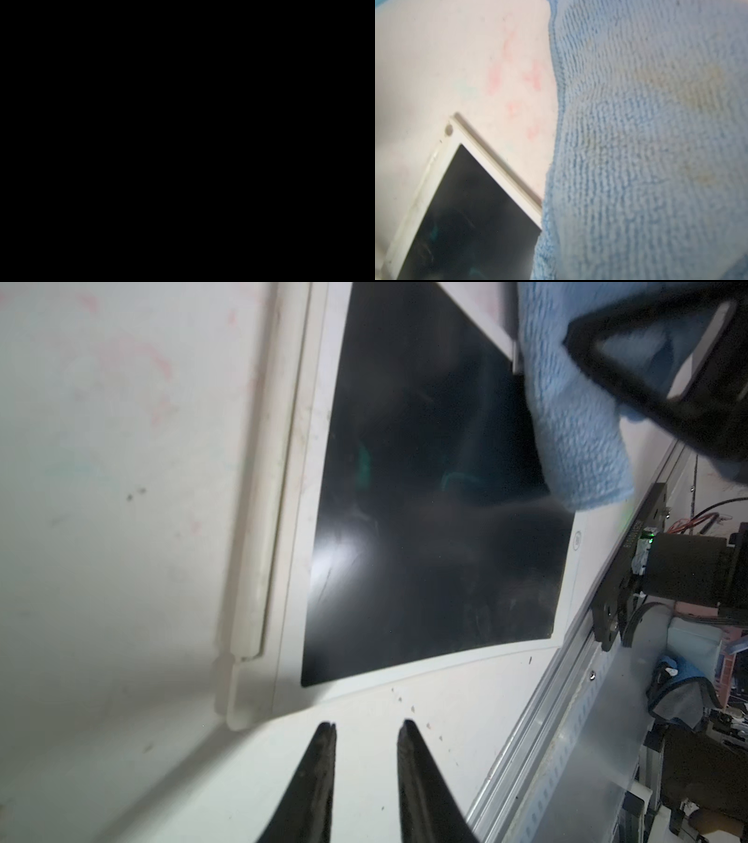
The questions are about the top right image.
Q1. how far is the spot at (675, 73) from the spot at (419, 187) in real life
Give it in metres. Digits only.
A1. 0.201

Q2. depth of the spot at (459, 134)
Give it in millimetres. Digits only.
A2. 158

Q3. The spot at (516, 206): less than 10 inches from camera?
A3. yes

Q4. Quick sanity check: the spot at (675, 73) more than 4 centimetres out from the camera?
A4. yes

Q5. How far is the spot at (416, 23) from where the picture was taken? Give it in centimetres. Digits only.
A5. 18.6

